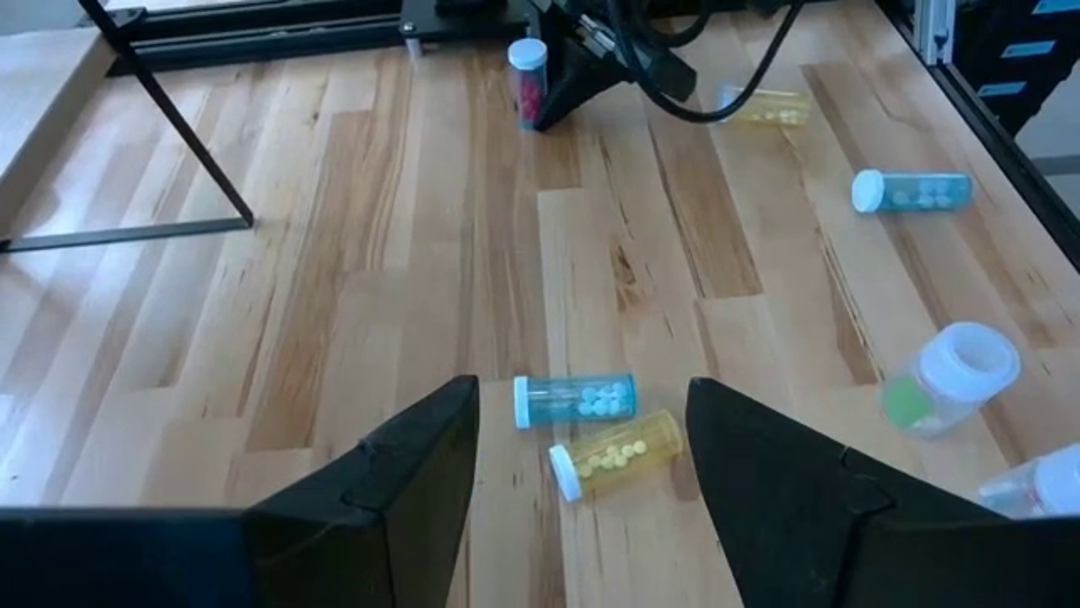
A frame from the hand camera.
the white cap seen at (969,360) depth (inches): 9
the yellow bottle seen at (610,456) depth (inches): 11
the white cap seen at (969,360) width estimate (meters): 0.03
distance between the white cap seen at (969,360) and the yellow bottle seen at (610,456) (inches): 6
